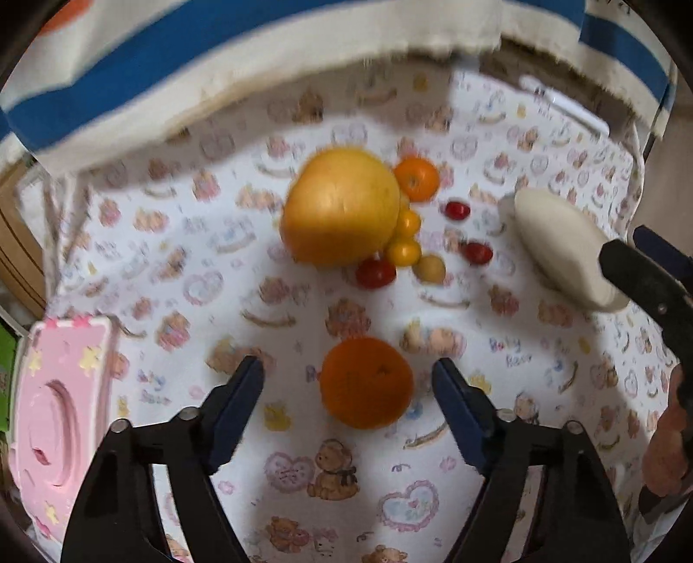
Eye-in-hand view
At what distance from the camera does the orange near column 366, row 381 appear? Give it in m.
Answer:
0.12 m
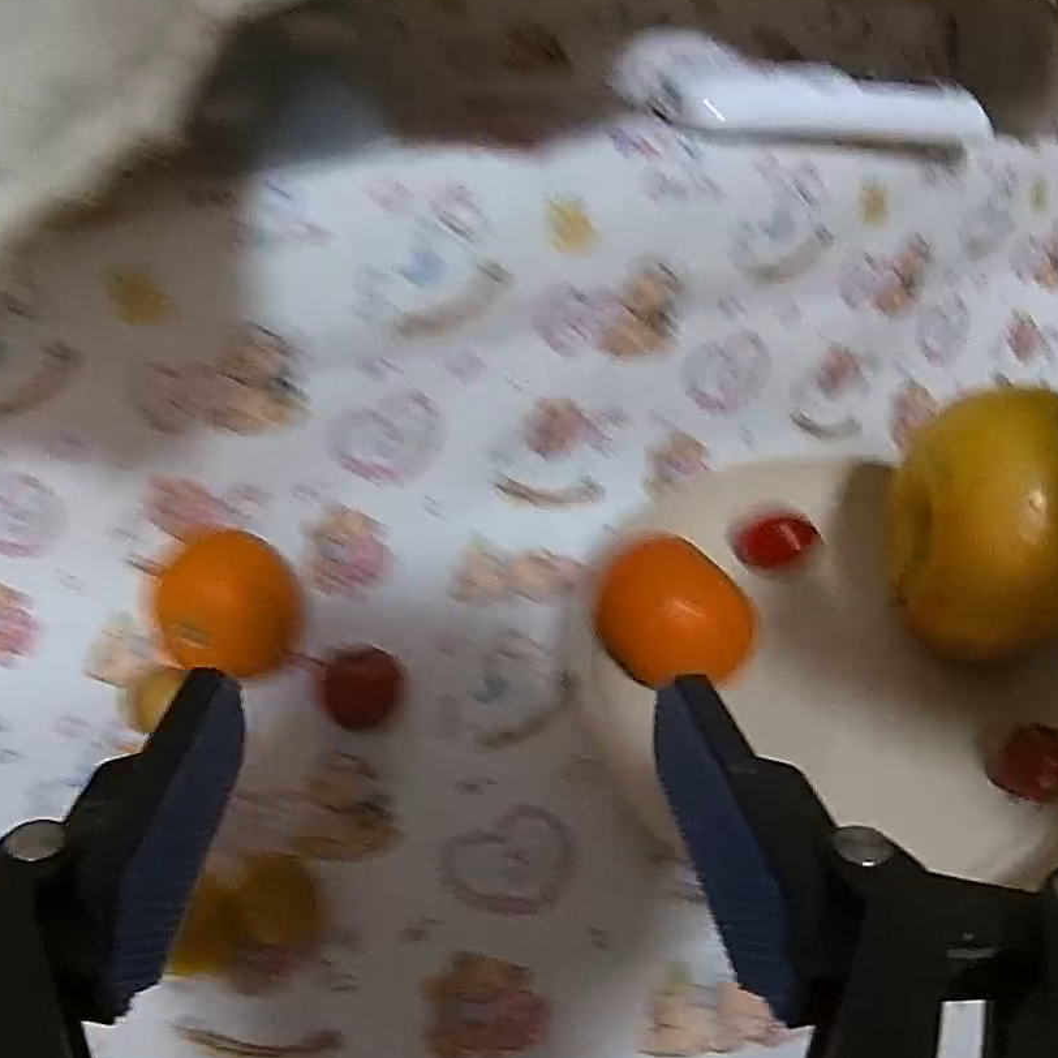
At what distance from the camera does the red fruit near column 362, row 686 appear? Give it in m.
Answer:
0.23 m
